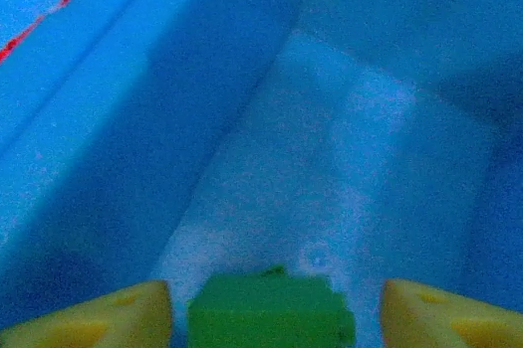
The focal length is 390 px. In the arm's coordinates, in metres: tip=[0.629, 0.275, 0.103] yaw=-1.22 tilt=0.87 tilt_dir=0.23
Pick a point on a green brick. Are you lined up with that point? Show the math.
Green brick: pixel (269, 340)
Where the gripper would land if it went straight down: (275, 299)
Error right in the image ≈ -0.001 m
Error up in the image ≈ -0.008 m
Image right, in the arm's axes = (cos(yaw), sin(yaw)) = (cos(-1.22), sin(-1.22)) = (0.344, -0.939)
Image up, in the arm's axes = (-sin(yaw), cos(yaw)) = (0.939, 0.344)
Move = error right × image right + error up × image up = -0.001 × (0.344, -0.939) + (-0.008) × (0.939, 0.344) = (-0.008, -0.002) m
Target = tip + move = (0.629, 0.275) + (-0.008, -0.002) = (0.621, 0.273) m
Distance to move = √((-0.008)² + (-0.002)²) = 0.008 m
Lined up (within 0.02 m)? 0.008 < 0.02, so yes
